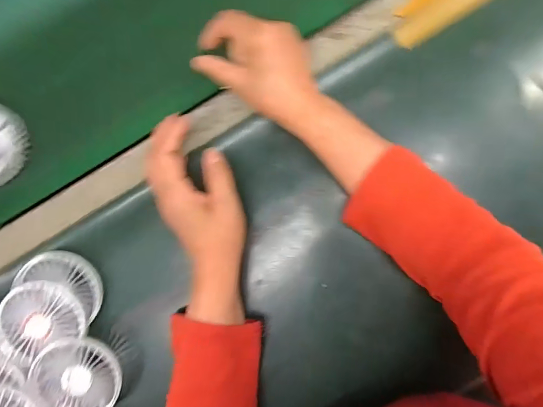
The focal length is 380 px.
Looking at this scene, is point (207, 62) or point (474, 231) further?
point (207, 62)

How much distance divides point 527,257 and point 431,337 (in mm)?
135

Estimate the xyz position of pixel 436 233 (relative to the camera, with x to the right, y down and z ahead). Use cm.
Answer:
(14.5, 2.6, 32.2)

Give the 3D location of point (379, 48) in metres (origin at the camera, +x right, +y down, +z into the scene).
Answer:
(0.114, -0.161, 0.393)

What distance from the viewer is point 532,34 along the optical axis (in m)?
0.378

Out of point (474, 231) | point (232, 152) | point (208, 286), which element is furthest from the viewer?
point (232, 152)

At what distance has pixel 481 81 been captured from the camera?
0.393m

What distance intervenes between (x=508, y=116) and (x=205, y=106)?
32.0 cm

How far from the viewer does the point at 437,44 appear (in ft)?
1.275

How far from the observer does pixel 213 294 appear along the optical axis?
0.368m

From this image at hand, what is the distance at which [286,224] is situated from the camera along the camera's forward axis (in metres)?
0.408

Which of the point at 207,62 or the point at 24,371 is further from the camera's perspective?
the point at 24,371

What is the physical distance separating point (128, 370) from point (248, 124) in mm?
300

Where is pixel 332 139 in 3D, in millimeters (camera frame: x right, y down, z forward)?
(58, -60, 350)

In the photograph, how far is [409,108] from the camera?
1.334 feet

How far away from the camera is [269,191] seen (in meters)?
0.407

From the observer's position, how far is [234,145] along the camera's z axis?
40.2cm

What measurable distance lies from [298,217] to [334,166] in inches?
2.98

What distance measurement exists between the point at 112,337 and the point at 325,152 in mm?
307

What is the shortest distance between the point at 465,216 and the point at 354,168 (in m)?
0.105

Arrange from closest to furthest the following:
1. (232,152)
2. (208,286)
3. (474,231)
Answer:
1. (474,231)
2. (208,286)
3. (232,152)

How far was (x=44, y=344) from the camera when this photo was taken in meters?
0.414
